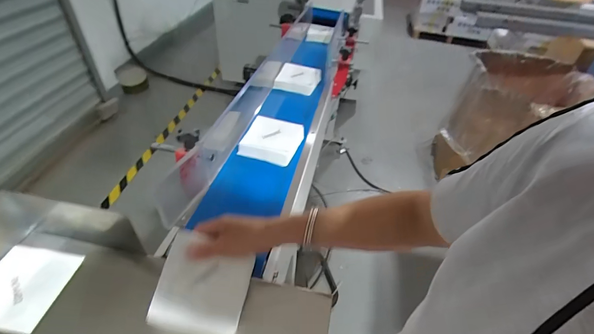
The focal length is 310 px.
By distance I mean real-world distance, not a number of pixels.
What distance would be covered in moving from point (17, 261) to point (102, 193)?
1.826 metres

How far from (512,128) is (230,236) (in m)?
1.609

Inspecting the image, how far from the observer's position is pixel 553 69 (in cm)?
172.7

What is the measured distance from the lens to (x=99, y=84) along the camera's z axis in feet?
6.980

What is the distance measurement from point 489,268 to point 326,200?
163.4 centimetres

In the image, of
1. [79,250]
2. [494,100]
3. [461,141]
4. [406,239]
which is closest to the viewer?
[406,239]

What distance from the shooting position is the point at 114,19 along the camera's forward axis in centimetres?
240.1

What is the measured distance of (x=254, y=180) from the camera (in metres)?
0.723

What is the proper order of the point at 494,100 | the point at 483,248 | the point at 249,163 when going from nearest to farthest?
the point at 483,248 < the point at 249,163 < the point at 494,100

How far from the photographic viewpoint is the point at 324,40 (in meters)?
1.282

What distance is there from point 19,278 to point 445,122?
1.912m

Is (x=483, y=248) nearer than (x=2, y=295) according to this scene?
Yes

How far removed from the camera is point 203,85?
265.9cm

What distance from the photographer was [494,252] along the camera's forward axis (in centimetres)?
20.0

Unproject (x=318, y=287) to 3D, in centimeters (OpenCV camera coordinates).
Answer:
(9.7, 52.3, 133.6)

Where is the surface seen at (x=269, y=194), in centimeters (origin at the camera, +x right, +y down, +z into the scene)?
(-6.3, 6.6, 74.3)

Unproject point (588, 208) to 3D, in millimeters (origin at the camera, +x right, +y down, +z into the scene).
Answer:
(159, 23, 164)

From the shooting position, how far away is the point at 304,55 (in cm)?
127.0

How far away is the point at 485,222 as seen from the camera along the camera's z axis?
8.40 inches

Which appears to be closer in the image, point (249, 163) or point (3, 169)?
point (249, 163)

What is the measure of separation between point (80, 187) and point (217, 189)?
69.46 inches

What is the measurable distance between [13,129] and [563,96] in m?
2.997

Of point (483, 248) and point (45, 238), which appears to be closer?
point (483, 248)
